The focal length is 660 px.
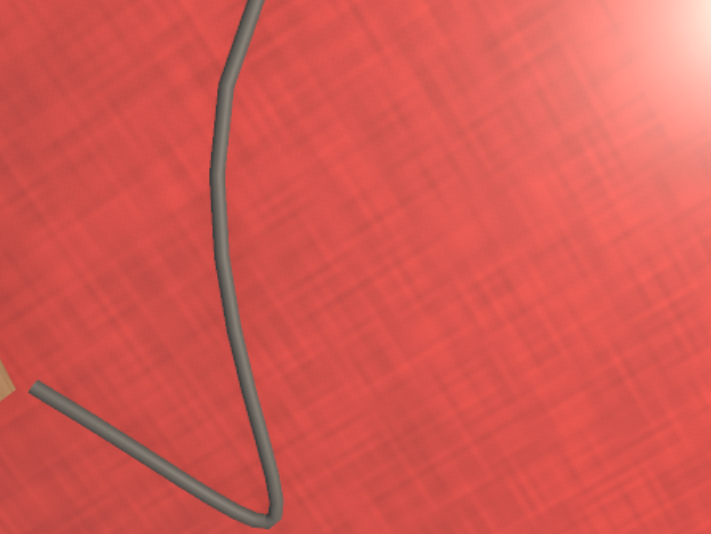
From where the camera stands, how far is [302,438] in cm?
25.9

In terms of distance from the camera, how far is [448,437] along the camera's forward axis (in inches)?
10.34

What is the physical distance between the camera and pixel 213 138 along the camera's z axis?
23.5cm

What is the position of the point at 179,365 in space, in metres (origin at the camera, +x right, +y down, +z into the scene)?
(-0.068, 0.038, 0.252)

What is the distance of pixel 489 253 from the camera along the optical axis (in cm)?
25.2

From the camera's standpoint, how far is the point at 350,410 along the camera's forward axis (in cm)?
25.9

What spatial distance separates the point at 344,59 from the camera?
0.238m

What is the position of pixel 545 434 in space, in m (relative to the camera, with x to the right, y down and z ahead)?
(0.075, 0.066, 0.265)

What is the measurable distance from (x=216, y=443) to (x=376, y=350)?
2.89 inches

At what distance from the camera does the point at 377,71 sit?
0.785 feet

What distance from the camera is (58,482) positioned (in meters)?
0.256

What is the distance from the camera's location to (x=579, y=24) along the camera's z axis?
24.1 centimetres

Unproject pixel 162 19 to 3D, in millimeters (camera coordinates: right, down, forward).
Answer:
(-69, -88, 232)
